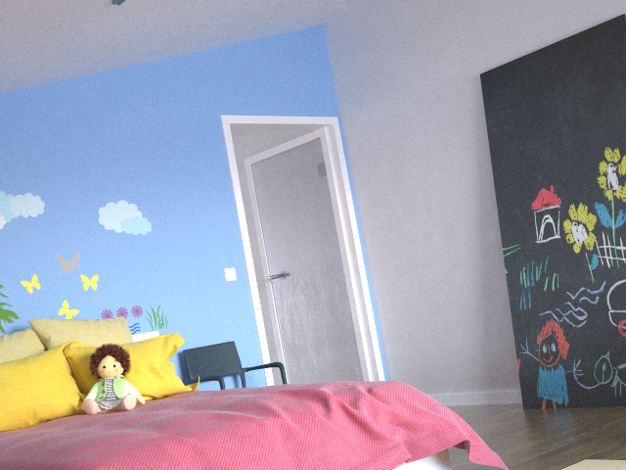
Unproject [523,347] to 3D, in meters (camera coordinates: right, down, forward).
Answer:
(1.22, 0.65, 5.06)

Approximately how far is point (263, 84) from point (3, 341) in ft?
8.59

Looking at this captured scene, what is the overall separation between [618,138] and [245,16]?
2198 millimetres

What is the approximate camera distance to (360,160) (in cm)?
624

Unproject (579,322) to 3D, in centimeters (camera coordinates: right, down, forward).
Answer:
(145, 48, 479)

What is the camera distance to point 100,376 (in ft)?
13.1

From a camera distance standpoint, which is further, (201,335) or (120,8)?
(201,335)

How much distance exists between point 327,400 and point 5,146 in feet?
8.45

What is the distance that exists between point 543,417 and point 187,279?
7.22 feet

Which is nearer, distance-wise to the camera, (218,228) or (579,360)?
(579,360)

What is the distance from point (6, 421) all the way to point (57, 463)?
125 centimetres

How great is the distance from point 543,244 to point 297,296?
2222mm

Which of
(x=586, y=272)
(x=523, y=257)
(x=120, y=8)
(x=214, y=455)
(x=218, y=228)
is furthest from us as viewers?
(x=218, y=228)

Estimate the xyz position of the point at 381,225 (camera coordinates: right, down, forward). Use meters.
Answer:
(0.48, -0.06, 6.12)

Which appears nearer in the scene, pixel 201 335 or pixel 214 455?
pixel 214 455

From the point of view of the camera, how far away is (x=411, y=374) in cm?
601

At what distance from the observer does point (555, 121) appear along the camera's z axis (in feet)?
16.2

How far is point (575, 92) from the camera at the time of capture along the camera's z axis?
4.85 m

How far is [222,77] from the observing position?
573 cm

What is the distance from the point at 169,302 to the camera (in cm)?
516

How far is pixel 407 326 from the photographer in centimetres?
601

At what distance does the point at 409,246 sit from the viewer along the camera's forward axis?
19.5 ft

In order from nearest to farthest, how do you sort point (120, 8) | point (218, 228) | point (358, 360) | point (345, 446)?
point (345, 446) → point (120, 8) → point (218, 228) → point (358, 360)
